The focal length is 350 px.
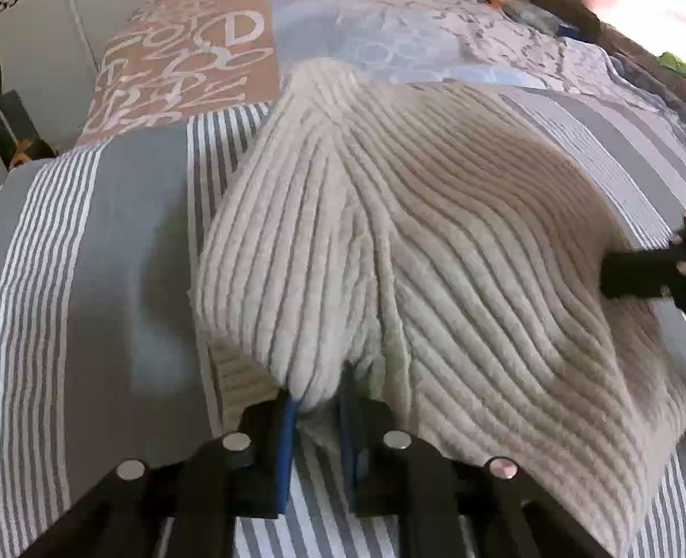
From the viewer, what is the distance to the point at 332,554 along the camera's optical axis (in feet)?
0.38

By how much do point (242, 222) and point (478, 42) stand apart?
3.411 ft

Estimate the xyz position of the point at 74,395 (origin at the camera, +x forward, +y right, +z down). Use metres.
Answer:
(0.140, -0.145, 0.064)

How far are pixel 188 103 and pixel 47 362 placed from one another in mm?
704

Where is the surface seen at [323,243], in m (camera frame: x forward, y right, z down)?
(0.109, -0.006, -0.011)

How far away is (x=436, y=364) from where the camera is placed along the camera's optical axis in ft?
0.34

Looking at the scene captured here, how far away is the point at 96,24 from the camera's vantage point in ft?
4.06

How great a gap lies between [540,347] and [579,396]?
0.02 metres

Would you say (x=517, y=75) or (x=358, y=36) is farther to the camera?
(x=358, y=36)

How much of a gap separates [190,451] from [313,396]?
8.6cm

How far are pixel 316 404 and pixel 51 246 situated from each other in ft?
0.80

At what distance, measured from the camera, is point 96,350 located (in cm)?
15.7

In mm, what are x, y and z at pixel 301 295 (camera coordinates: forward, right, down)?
(101, -12, 5)

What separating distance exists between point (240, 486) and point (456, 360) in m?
0.07

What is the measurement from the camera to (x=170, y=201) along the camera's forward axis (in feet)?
0.72

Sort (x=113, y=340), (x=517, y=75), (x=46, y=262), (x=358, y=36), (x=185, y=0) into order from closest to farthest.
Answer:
(x=113, y=340) → (x=46, y=262) → (x=517, y=75) → (x=358, y=36) → (x=185, y=0)

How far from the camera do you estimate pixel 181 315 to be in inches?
6.81

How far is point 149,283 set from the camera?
0.598 feet

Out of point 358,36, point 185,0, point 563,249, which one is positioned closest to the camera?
point 563,249

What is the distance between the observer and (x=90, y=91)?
1559mm

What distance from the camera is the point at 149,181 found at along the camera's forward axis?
0.23 metres

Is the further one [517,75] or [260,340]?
[517,75]

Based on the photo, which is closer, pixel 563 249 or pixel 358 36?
pixel 563 249
